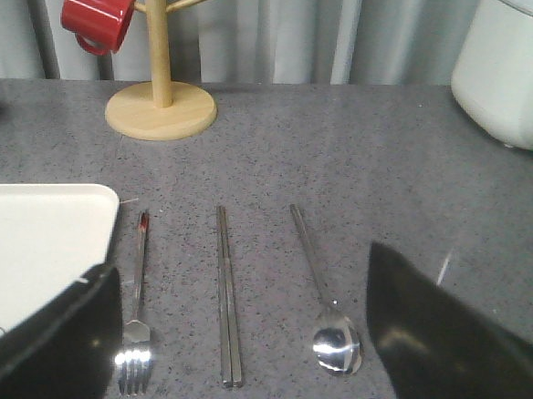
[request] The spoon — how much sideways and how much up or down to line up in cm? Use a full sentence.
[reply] To face the spoon head-on, the hand should translate 7.0 cm right and 17.3 cm down.
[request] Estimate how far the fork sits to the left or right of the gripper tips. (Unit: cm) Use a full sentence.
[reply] The arm's lateral step to align the jaws with the fork is 7.9 cm left.
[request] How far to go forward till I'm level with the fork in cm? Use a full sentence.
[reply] The forward distance from the fingertips along the tool axis to the fork is 15.9 cm.
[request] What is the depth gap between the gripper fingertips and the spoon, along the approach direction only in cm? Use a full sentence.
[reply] The fingertips would draw level with the spoon after a forward move of 17.5 cm.
